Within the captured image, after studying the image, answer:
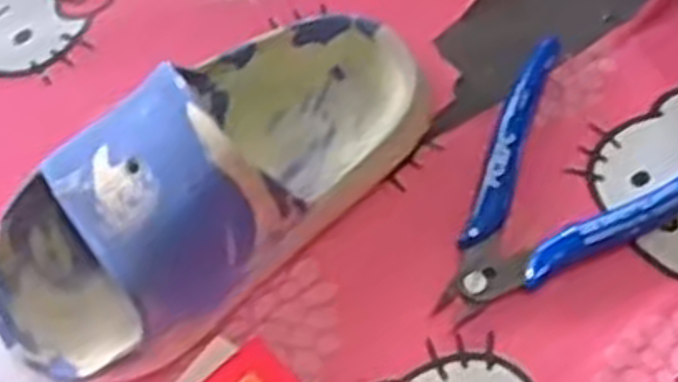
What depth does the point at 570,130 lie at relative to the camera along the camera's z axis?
1.448ft

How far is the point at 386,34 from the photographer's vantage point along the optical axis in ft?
1.435

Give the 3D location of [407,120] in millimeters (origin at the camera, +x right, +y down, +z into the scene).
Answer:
(26, -27, 424)

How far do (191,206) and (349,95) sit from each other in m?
0.089

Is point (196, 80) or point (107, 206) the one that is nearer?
point (107, 206)

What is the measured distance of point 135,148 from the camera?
386 mm

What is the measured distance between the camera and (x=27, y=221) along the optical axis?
0.417 m

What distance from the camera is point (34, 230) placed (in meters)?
0.417

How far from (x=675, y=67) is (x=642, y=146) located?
0.040m

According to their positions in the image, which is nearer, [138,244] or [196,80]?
[138,244]

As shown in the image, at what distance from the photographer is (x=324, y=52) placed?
442mm

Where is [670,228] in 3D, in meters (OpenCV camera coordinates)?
(0.124, 0.014, 0.421)

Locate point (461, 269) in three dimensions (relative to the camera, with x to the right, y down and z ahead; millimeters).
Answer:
(45, 29, 413)

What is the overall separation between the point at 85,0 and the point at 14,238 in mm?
119

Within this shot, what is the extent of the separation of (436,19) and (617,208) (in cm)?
11.2

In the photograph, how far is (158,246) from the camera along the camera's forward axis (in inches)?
14.85

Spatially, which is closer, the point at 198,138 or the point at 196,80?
the point at 198,138

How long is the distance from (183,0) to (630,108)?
18.9cm

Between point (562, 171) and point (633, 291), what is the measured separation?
0.178 feet

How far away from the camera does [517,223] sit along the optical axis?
0.420 m

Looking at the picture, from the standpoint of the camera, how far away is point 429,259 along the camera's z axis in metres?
0.417
